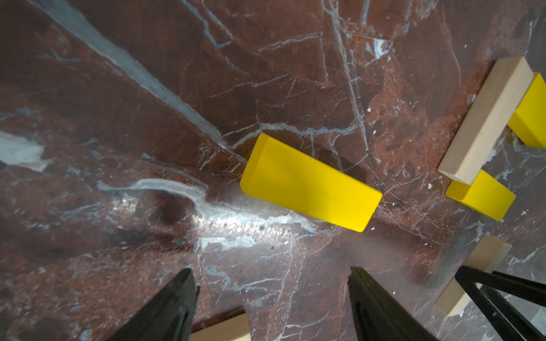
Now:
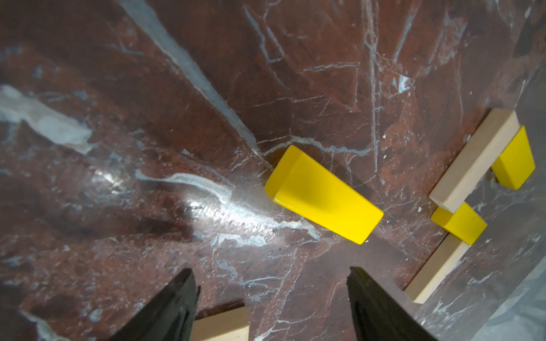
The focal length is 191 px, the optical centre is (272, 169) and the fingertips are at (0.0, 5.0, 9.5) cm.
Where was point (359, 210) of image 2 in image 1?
[354, 196]
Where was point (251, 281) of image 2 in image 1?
[247, 286]
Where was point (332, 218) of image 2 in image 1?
[324, 208]
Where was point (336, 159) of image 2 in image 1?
[317, 142]
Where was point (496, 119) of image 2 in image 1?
[503, 71]
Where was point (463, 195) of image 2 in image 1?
[477, 163]
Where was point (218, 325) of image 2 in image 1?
[217, 336]
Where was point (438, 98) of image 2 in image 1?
[425, 57]
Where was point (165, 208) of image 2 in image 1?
[137, 217]
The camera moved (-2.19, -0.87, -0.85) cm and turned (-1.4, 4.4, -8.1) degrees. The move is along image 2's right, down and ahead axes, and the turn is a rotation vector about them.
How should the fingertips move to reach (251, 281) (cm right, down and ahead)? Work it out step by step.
In image 1: (247, 286)
Lens distortion: small
With the camera's turn undone = (247, 286) rotated by (1.4, -4.4, 8.1) degrees = (216, 276)
Disparity in x = 216 − 251 = -35 px
Pixels from centre = 216 − 272 = -56 px
Depth = (focal length × move right − pixels from centre × move ahead) ÷ disparity = (191 × (-2.19) − (-56) × (-0.85)) ÷ (-35) = (-418.29 − 47.6) ÷ (-35) = -465.89 ÷ (-35) = 13.3 cm
Right of the camera ≈ -1.5 cm
Down from the camera ≈ 7.3 cm
From the fingertips = (right, down, depth) − fingertips = (-1.5, 7.3, 13.3) − (0.0, 5.0, 9.5) = (-1.5, 2.3, 3.8) cm
Is that point where the fingertips would close? no
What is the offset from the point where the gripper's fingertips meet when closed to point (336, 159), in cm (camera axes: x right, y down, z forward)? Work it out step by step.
In image 1: (317, 142)
Lens distortion: small
With the camera's turn undone = (317, 142) rotated by (1.4, -4.4, 8.1) degrees = (306, 143)
Disparity in x = 306 − 336 = -30 px
Pixels from centre = 306 − 272 = 34 px
Depth = (focal length × move right − pixels from centre × move ahead) ÷ disparity = (191 × (-2.19) − 34 × (-0.85)) ÷ (-30) = (-418.29 − (-28.9)) ÷ (-30) = -389.39 ÷ (-30) = 13.0 cm
Right of the camera = (x − centre x) × depth ÷ focal length = (336 − 272) × 13.0 ÷ 191 = 4.4 cm
Down from the camera = (y − centre y) × depth ÷ focal length = (159 − 169) × 13.0 ÷ 191 = -0.7 cm
From the fingertips = (right, down, depth) − fingertips = (4.4, -0.7, 13.0) − (0.0, 5.0, 9.5) = (4.4, -5.7, 3.5) cm
Is that point where the fingertips would close? no
